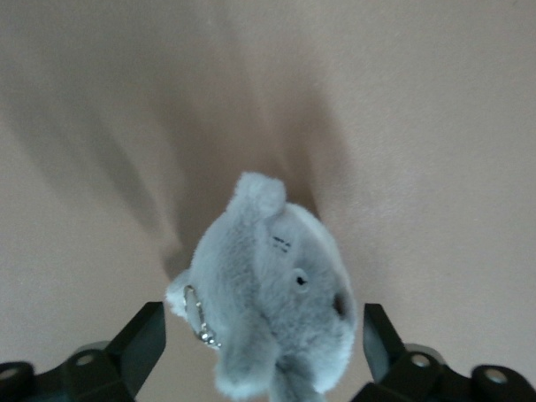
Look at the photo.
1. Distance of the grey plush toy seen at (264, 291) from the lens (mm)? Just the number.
129
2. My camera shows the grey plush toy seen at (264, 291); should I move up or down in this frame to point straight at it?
up
